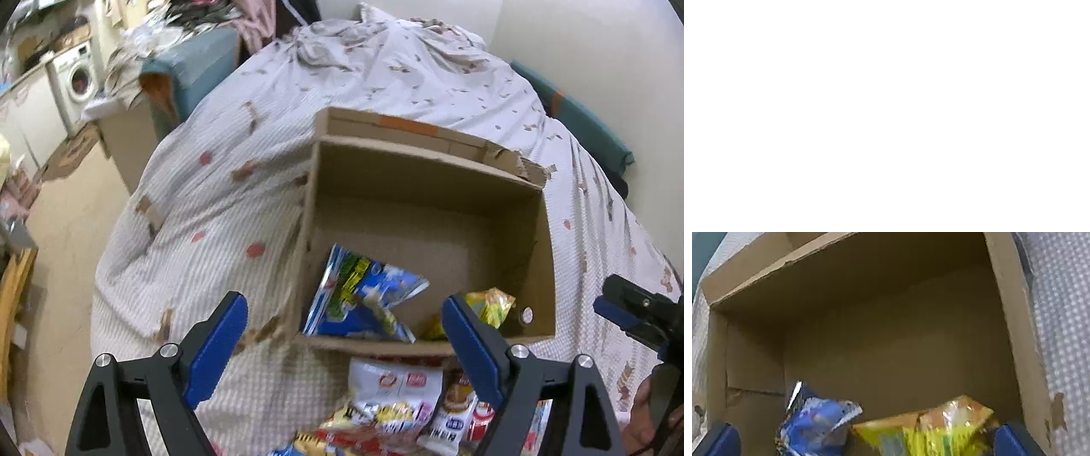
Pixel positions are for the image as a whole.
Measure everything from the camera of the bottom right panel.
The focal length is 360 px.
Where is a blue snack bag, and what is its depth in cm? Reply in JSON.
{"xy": [815, 434], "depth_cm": 29.1}
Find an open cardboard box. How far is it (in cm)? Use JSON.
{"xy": [870, 268], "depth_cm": 29.3}
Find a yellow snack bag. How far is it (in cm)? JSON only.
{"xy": [931, 437], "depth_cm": 22.1}
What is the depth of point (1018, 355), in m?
0.168
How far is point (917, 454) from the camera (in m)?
0.221
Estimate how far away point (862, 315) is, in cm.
35.5
